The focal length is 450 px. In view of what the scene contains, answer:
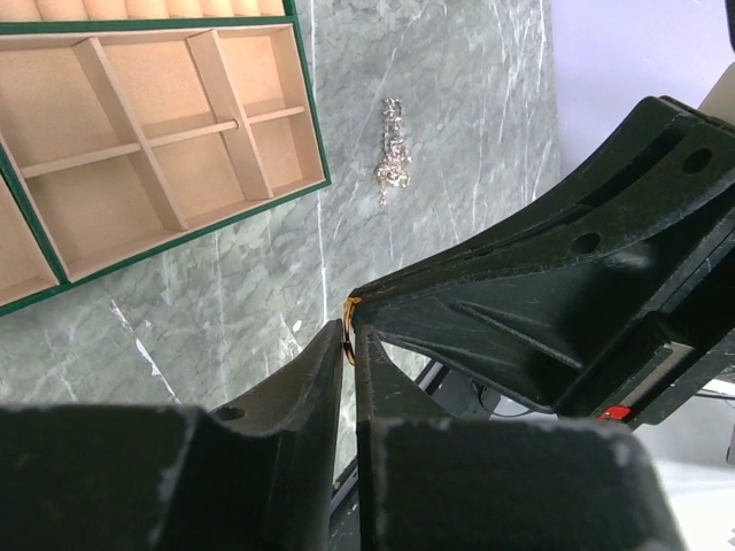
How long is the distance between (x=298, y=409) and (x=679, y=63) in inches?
26.43

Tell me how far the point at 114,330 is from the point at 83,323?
14mm

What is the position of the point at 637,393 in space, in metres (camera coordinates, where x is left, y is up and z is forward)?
(-0.085, -0.036, 0.139)

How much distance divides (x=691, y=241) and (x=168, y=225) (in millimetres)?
198

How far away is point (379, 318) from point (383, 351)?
40 mm

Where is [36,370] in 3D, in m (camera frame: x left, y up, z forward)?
(0.135, -0.038, 0.182)

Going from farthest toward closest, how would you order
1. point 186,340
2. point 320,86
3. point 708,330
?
point 320,86 > point 186,340 > point 708,330

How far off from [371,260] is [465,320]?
0.194m

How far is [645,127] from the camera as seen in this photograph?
0.445ft

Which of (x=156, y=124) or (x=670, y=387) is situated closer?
(x=670, y=387)

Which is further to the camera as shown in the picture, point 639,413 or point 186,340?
point 186,340

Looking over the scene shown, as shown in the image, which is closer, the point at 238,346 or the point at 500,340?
the point at 500,340

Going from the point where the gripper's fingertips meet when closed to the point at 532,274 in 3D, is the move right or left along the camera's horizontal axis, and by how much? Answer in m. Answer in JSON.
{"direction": "right", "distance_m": 0.057}

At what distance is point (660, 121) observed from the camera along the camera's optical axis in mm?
132

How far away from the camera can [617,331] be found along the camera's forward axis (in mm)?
135

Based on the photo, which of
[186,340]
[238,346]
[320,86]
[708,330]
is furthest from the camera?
[320,86]

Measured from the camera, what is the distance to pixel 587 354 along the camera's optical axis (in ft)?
0.471

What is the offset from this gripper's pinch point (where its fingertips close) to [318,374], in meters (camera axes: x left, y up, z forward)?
(0.004, -0.003, -0.053)

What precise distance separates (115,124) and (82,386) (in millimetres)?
114

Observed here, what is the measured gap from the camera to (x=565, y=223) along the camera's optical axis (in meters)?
0.144

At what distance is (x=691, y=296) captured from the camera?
127 mm

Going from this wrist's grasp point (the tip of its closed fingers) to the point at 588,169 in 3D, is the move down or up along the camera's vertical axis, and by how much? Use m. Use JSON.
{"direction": "up", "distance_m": 0.054}

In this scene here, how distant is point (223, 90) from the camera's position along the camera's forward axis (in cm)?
21.0

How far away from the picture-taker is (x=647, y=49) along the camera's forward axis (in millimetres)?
552

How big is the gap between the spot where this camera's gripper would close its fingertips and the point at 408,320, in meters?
0.021

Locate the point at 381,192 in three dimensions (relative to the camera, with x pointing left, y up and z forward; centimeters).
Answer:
(-1.2, 6.5, 33.8)

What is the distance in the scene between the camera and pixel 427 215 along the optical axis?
392mm
